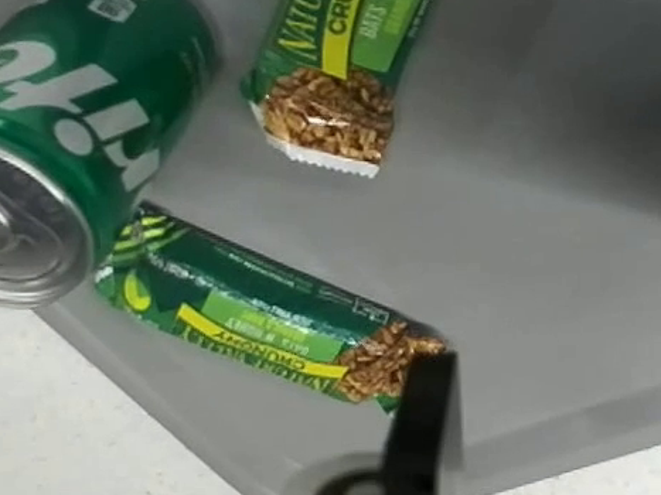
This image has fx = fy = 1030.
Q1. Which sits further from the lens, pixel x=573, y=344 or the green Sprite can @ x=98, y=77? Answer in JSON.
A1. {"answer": "pixel x=573, y=344"}

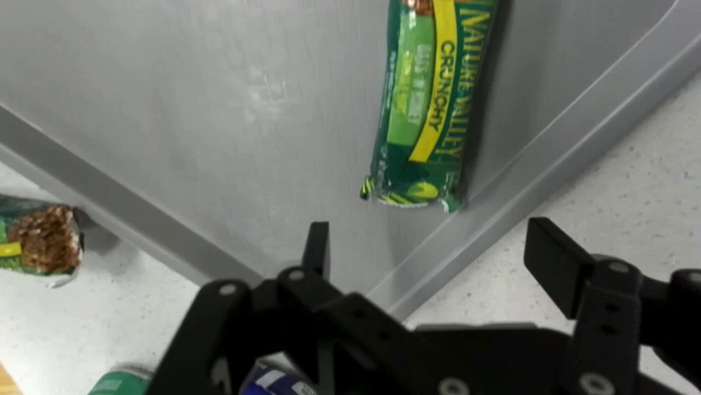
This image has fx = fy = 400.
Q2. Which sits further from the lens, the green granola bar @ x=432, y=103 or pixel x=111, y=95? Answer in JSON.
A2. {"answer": "pixel x=111, y=95"}

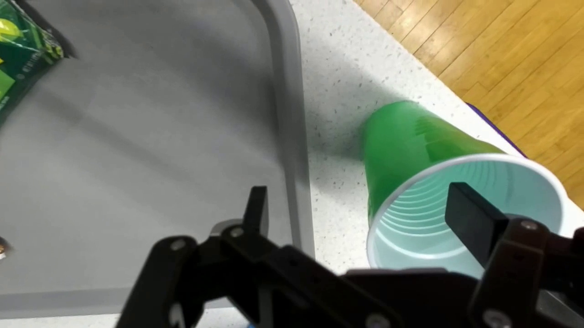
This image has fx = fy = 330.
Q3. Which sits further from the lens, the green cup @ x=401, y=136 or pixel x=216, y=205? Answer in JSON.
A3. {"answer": "pixel x=216, y=205"}

